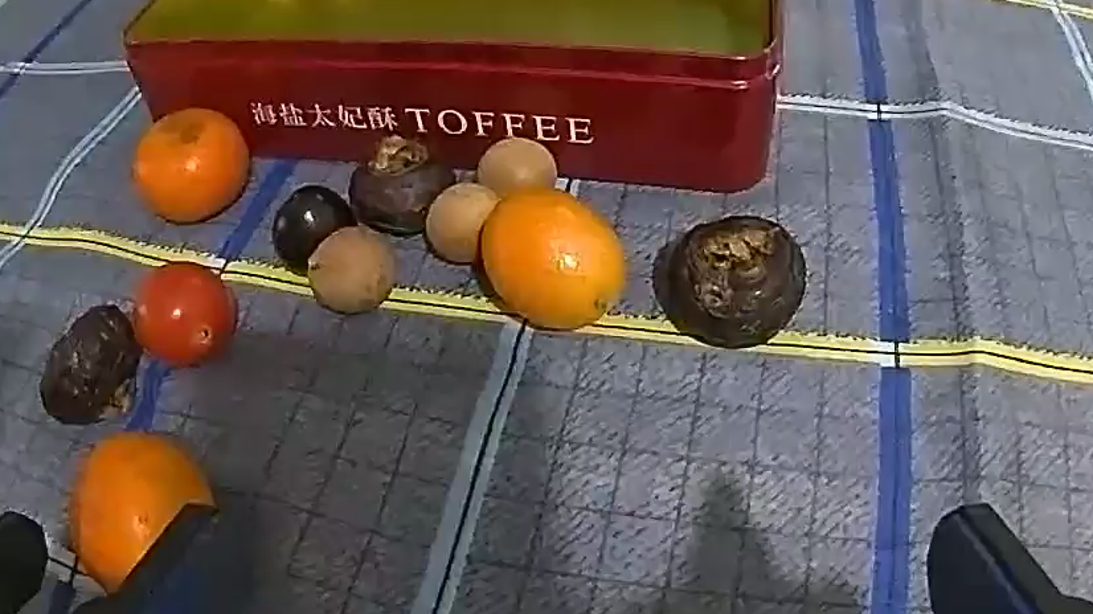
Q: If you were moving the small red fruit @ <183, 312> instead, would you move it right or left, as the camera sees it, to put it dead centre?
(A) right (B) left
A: A
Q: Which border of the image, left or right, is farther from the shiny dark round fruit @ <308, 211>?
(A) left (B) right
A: B
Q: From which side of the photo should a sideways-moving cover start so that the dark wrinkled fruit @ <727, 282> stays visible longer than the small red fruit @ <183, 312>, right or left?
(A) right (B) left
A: B
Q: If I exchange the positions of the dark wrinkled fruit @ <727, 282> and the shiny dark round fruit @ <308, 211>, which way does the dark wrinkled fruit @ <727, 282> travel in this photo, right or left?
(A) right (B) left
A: B
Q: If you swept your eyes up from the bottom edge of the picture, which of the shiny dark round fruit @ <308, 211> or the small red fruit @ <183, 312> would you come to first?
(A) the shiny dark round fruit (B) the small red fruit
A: B
